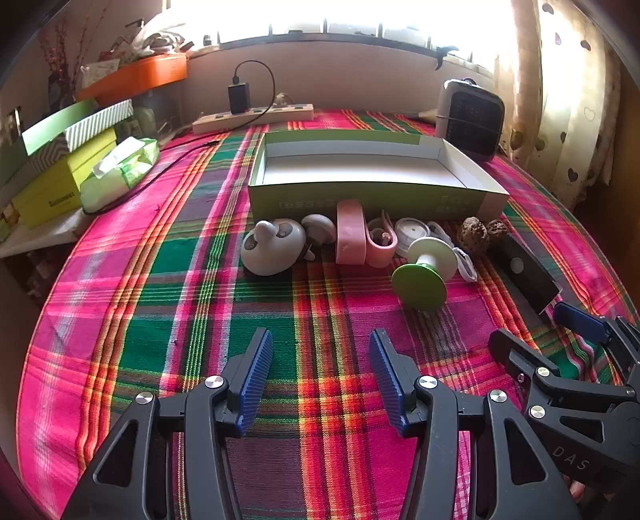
How far apart, point to point, are point <214, 275> and the grey-white gadget at pixel <272, 246>?
A. 0.08 m
B. 0.05 m
C. 0.14 m
B
Of the two, the pink clip at pixel <352, 234> and point <421, 149>, which one is farther back?
A. point <421, 149>
B. the pink clip at pixel <352, 234>
A
Tell which is farther away: the small grey heater at pixel <470, 116> or the charger at pixel <239, 99>.
A. the small grey heater
B. the charger
B
Distance from the black flashlight at pixel <524, 268> to the small grey heater at pixel <470, 116>?
A. 0.66 m
B. 0.44 m
C. 0.29 m
C
Does the camera see the grey-white gadget at pixel <272, 246> from a shorter distance than the tissue pack at pixel <120, 172>?
A. No
B. Yes
B
i need the depth for point <214, 275>
A. 1.49 m
B. 0.16 m
C. 0.33 m
D. 0.70 m
B
